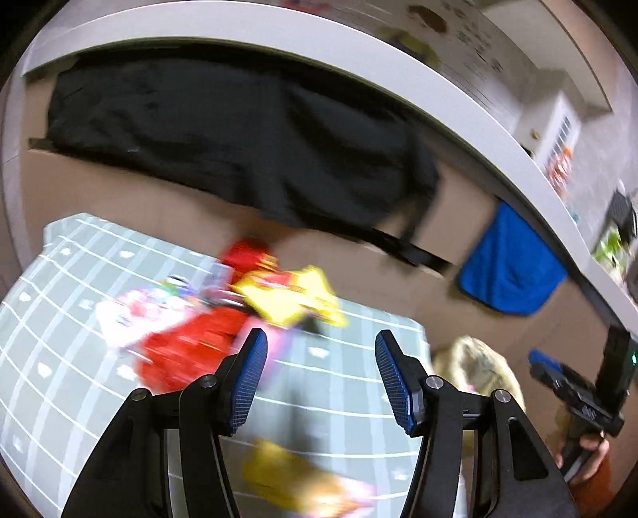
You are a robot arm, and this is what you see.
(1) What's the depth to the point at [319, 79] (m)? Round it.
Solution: About 0.20m from the camera.
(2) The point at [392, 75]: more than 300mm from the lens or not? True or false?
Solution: False
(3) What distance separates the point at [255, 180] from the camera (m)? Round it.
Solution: It's about 0.23m away.
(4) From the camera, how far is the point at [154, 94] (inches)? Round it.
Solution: The camera is 7in from the point at [154, 94].
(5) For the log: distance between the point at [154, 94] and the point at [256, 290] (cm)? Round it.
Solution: They're about 27cm apart.
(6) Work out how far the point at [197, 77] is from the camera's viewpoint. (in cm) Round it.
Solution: Approximately 18cm.
